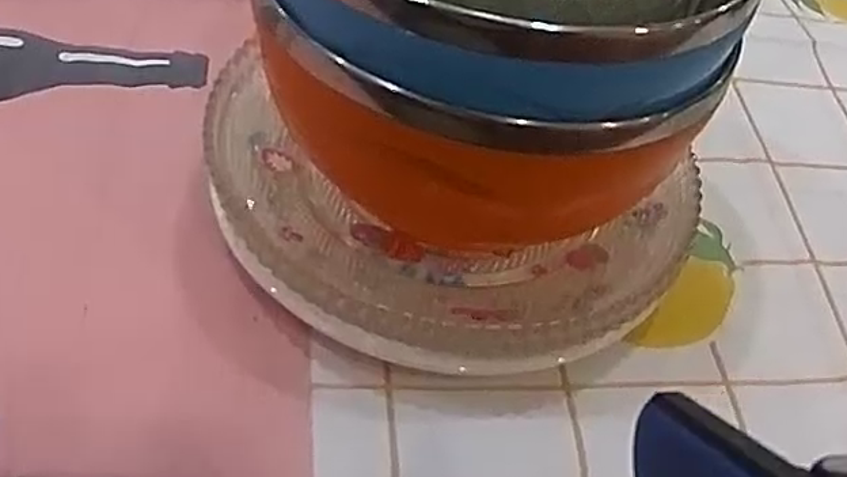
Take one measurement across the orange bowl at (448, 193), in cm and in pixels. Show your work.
Physical span ≈ 9.2 cm
Opposite edges: (289, 128), (666, 174)
Span in the image = √((666 − 289)² + (174 − 128)²) = 380 px
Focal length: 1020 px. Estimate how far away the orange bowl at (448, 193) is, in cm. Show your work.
Depth = focal length × physical span ÷ span in the image = 1020 × 9.2 ÷ 380 = 24.7 cm
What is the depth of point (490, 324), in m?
0.259
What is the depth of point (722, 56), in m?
0.214
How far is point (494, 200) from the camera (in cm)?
22.5
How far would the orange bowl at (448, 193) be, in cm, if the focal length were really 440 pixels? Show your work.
Depth = focal length × physical span ÷ span in the image = 440 × 9.2 ÷ 380 = 10.7 cm
